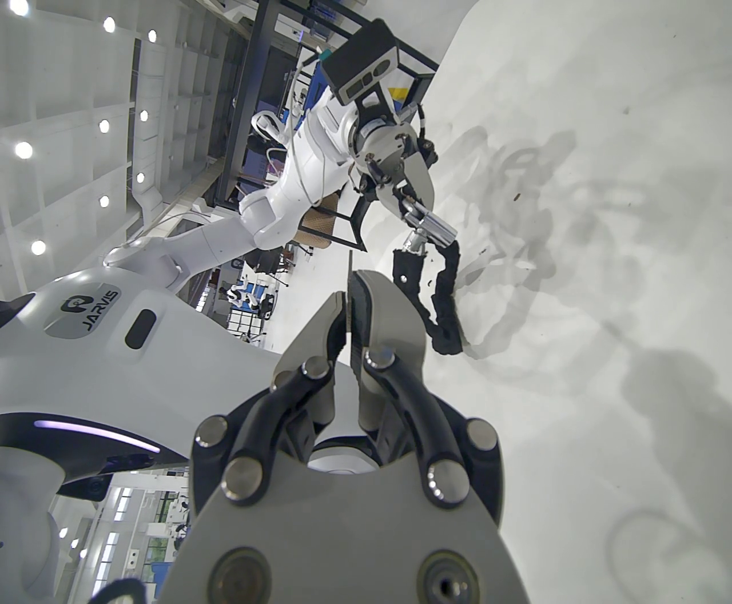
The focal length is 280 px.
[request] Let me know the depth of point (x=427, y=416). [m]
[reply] 0.067 m
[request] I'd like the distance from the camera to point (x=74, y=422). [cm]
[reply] 27.5 cm
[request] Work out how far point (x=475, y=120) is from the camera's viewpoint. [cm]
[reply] 47.0 cm
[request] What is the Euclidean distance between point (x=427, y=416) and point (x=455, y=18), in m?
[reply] 2.986 m
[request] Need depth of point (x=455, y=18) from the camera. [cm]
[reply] 196.9 cm
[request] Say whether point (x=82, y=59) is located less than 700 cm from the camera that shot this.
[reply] yes
